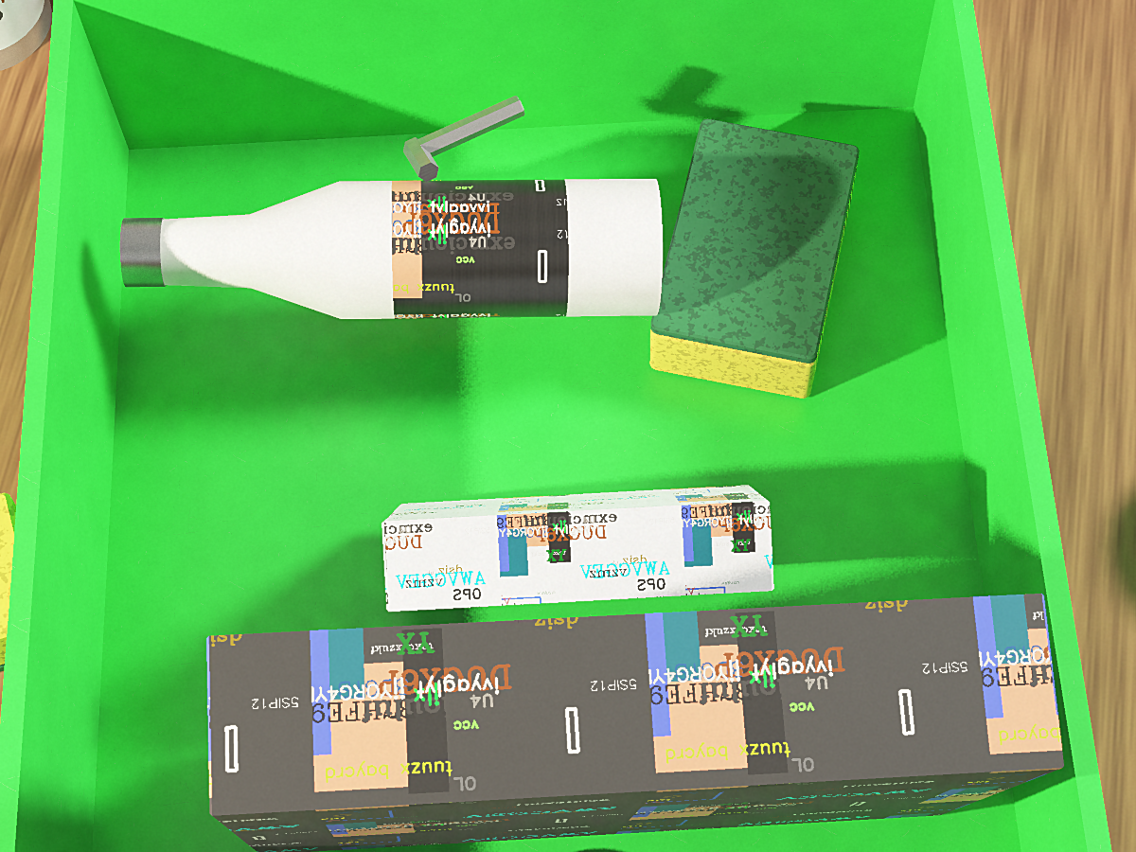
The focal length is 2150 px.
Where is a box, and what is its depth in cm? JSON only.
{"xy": [577, 548], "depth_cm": 85.0}
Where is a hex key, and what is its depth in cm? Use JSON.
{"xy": [458, 135], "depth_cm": 93.9}
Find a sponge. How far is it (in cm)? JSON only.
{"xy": [754, 258], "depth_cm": 96.4}
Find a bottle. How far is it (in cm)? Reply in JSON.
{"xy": [424, 249], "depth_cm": 91.0}
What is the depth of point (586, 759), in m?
0.704
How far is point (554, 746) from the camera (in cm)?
70.5
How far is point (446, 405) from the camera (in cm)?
98.1
